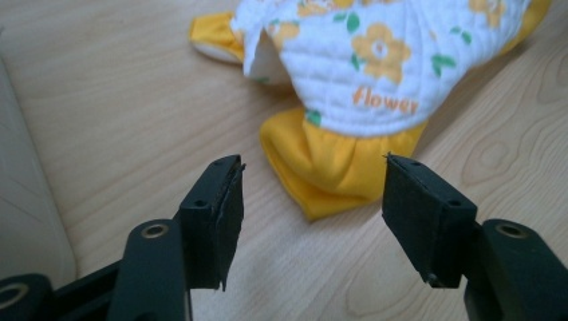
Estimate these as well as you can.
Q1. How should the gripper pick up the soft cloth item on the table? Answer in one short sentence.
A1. Pinch a fold of the fabric gently but firmly, then lift slowly.

Q2. Estimate the true distance between the surface at <68, 102> and the baby garment located at <374, 74>. Use inches.
A2. Approximately 8.0 in

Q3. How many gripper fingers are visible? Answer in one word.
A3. Two

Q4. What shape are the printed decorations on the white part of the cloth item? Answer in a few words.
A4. Flowers with rounded petals

